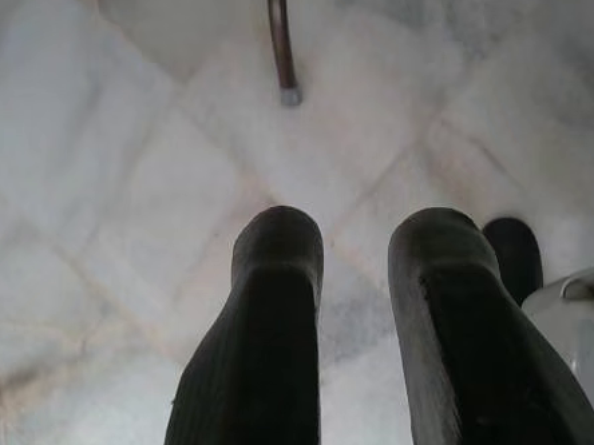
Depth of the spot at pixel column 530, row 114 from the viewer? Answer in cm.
Approx. 59.7 centimeters
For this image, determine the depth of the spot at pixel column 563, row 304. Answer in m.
Approx. 0.323 meters
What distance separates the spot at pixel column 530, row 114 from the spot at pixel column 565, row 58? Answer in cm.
Approx. 7.3 centimeters
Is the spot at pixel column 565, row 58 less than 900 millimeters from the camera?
Yes
